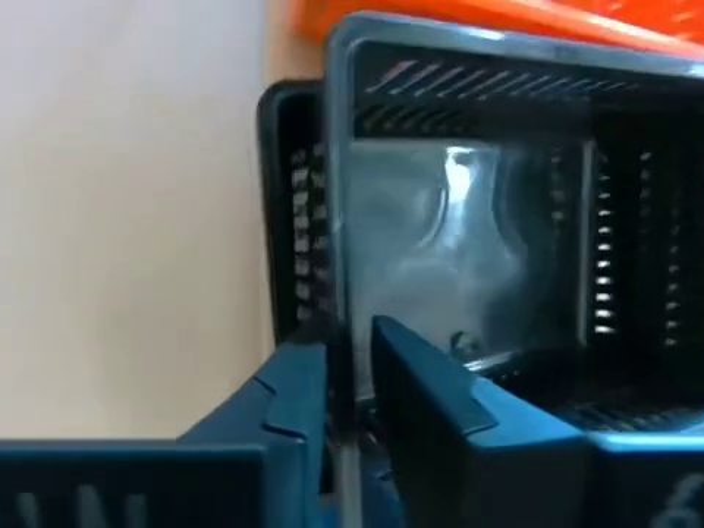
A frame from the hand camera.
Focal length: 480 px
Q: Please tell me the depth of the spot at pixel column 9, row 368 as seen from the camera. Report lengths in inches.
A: About 7.4 inches
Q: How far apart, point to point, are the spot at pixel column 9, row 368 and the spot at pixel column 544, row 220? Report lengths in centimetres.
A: About 22.6 centimetres
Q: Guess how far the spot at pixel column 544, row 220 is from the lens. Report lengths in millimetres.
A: About 189 millimetres
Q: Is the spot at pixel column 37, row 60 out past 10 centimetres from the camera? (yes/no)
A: Yes
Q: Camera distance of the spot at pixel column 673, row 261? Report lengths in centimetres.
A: About 18.4 centimetres
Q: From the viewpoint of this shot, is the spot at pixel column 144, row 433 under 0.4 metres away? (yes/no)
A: Yes
